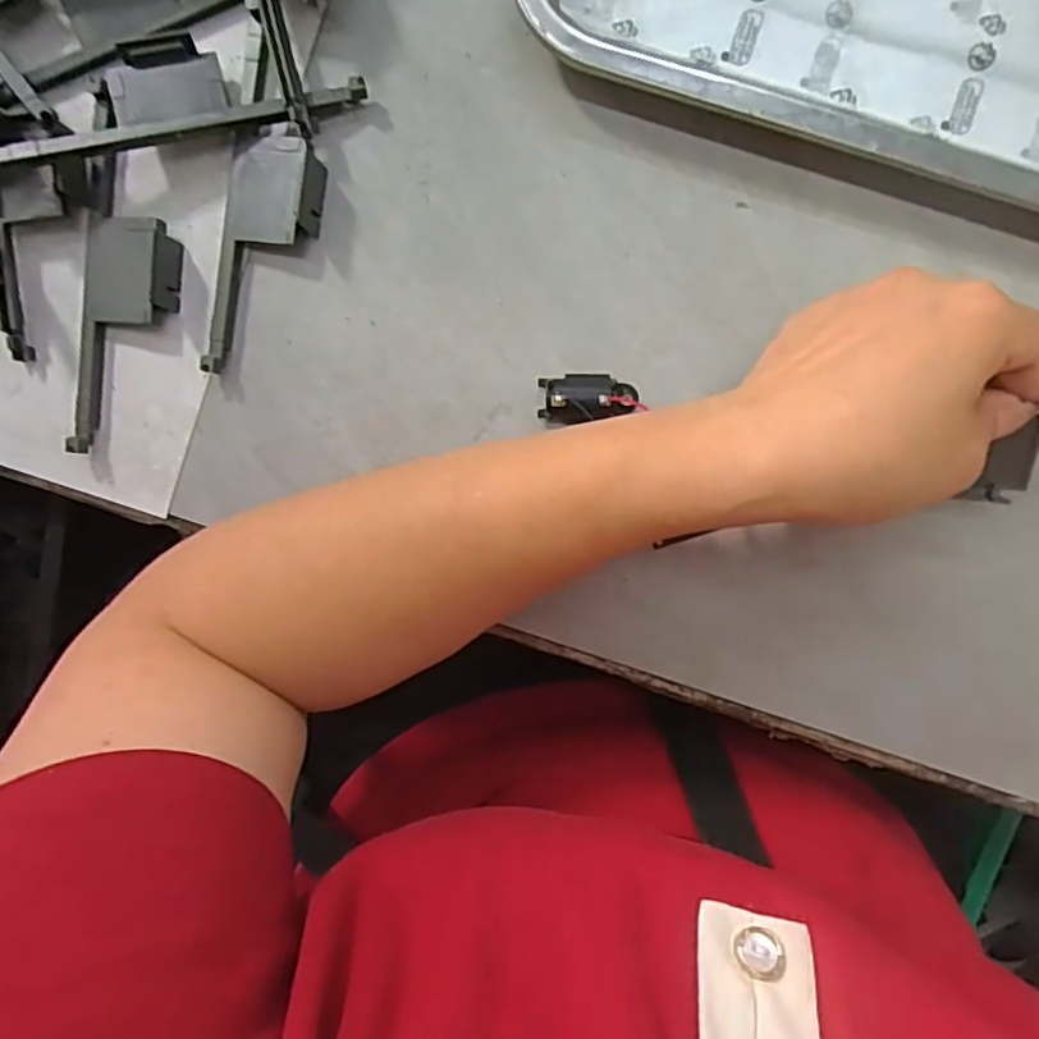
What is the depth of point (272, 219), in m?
0.287
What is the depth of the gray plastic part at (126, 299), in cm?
29.5
